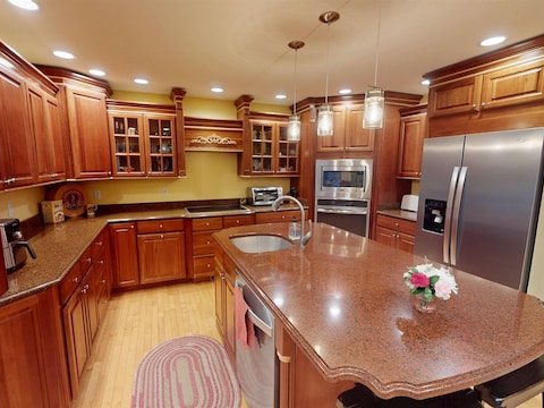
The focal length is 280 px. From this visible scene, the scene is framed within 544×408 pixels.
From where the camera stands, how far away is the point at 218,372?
2066 millimetres

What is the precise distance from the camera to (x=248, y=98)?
3.77 m

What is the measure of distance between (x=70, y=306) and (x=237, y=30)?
2.11 meters

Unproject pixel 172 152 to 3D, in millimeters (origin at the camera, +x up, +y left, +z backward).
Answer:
(662, 1284, -3551)

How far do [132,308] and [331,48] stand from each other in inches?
125

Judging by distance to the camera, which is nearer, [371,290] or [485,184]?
[371,290]

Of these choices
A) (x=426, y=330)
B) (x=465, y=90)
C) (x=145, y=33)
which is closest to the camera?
(x=426, y=330)

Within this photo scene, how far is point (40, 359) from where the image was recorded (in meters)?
1.44

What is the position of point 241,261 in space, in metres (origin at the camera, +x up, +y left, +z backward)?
(-0.35, 0.19, -1.69)

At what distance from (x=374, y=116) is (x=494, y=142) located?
4.07ft

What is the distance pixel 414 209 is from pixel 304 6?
9.58 ft

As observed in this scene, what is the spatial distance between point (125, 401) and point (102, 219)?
1970 mm

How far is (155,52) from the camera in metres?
2.31

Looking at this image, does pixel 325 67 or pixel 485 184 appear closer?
pixel 485 184

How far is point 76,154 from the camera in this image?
285cm

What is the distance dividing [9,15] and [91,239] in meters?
1.59

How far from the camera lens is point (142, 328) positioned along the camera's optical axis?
2.61m

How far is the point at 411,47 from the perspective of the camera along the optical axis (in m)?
2.26

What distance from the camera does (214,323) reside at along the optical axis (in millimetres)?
2702

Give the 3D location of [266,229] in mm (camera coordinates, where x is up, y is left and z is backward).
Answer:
(-228, 49, -2462)

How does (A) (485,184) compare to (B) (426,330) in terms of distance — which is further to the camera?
(A) (485,184)

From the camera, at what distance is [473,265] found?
2357 mm

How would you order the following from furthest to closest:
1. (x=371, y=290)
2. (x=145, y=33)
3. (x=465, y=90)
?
1. (x=465, y=90)
2. (x=145, y=33)
3. (x=371, y=290)
